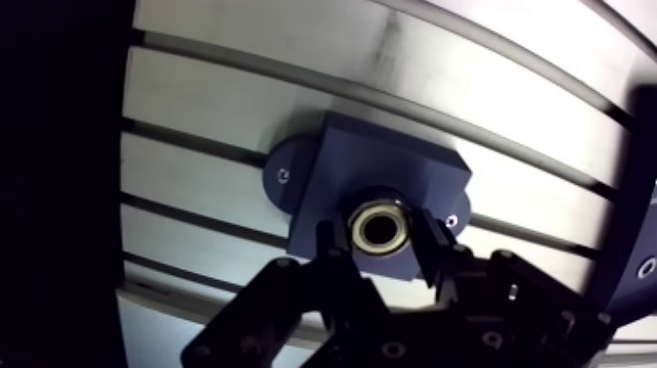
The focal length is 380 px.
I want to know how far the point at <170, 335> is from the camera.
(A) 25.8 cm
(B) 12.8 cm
A
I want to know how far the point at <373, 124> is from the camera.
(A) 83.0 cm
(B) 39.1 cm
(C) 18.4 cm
C
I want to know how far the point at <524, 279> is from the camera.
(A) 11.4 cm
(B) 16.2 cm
A
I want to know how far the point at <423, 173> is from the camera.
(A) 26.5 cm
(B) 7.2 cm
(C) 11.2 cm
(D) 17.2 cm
D
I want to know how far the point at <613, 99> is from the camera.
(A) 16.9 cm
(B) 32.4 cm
A
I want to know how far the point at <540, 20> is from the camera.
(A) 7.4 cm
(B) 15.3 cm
B
